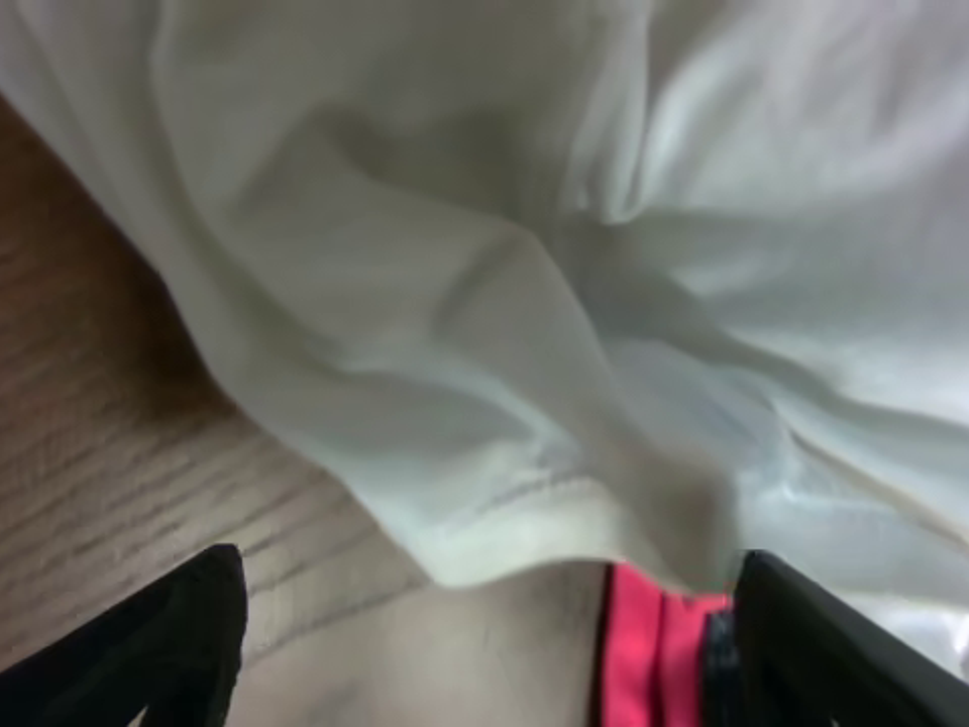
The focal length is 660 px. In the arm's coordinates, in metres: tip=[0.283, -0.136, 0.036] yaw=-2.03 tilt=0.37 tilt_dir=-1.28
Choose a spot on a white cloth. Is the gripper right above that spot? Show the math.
White cloth: at (661, 273)
Going straight down, the gripper lands at: (442, 510)
Error right in the image ≈ 0.047 m
Error up in the image ≈ 0.045 m
Image right, in the arm's axes = (cos(yaw), sin(yaw)) = (cos(-2.03), sin(-2.03)) = (-0.443, -0.896)
Image up, in the arm's axes = (-sin(yaw), cos(yaw)) = (0.896, -0.443)
Move = error right × image right + error up × image up = 0.047 × (-0.443, -0.896) + 0.045 × (0.896, -0.443) = (0.019, -0.062) m
New position = tip + move = (0.283, -0.136) + (0.019, -0.062) = (0.302, -0.198) m
Length of the move = √(0.019² + (-0.062)²) = 0.065 m
Lined up (within 0.02 m)? 0.065 ≥ 0.02, so no
